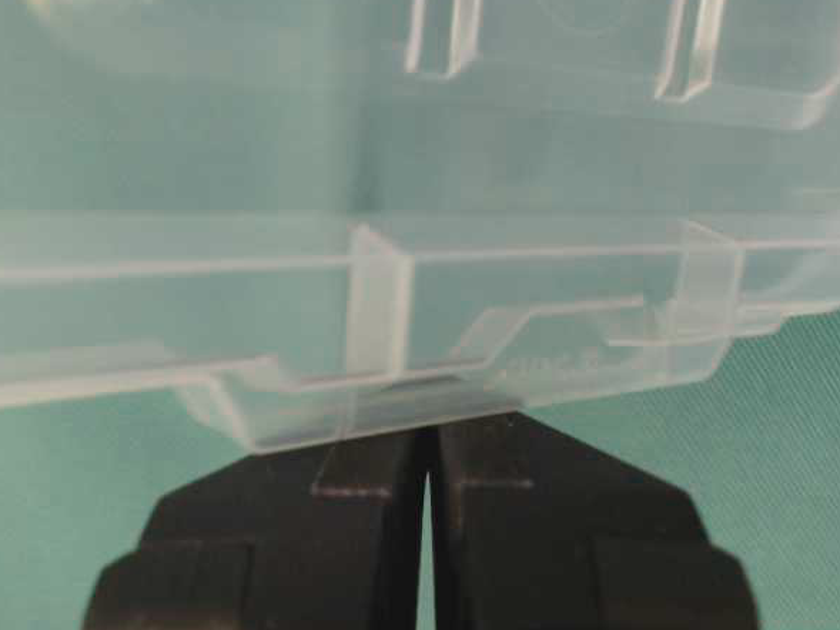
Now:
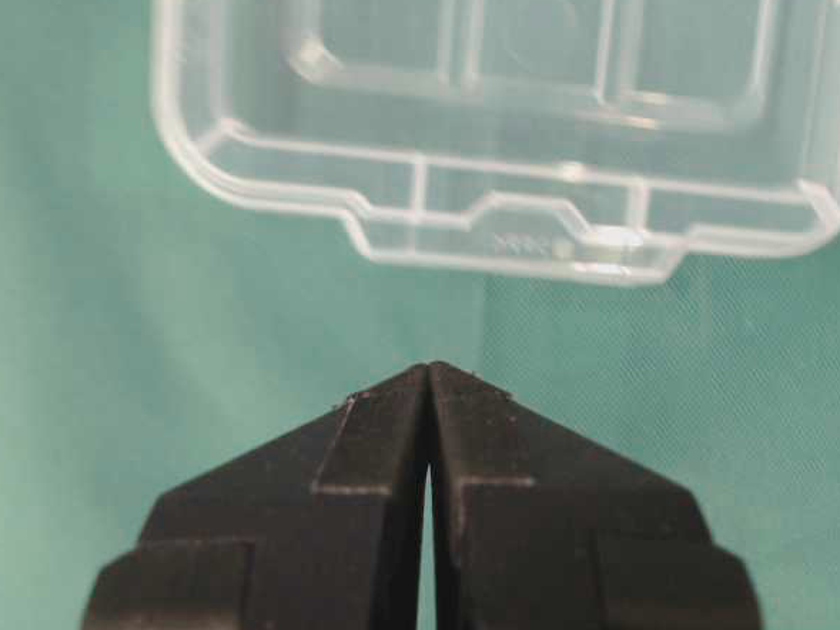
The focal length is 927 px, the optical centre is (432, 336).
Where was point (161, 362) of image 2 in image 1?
out of view
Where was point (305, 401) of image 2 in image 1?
[116, 468]
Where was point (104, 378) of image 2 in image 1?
out of view
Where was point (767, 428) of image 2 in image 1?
[699, 486]
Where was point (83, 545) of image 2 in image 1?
out of view
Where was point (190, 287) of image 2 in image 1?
out of view
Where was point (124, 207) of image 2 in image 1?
out of view
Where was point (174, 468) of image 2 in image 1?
out of view
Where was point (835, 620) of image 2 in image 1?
out of view
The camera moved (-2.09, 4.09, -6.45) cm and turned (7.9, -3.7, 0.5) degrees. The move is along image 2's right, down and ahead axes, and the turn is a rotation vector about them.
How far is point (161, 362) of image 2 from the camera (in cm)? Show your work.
In image 1: out of view, so can't triangulate
Depth by eye ≈ 27.1 cm
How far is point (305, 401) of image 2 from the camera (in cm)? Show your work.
In image 1: (116, 468)
Lens distortion: small
Corrected for the turn = (116, 468) rotated by (-7.9, 3.7, -0.5) degrees = (175, 600)
Shift in y = 600 - 401 = 199 px
Pixels from centre = 600 - 336 = 264 px
Depth = (focal length * move down - pixels from centre * move ahead) / shift = (927 * 4.09 - 264 * (-6.45)) / 199 = (3791.43 - (-1702.8)) / 199 = 5494.23 / 199 = 27.6 cm
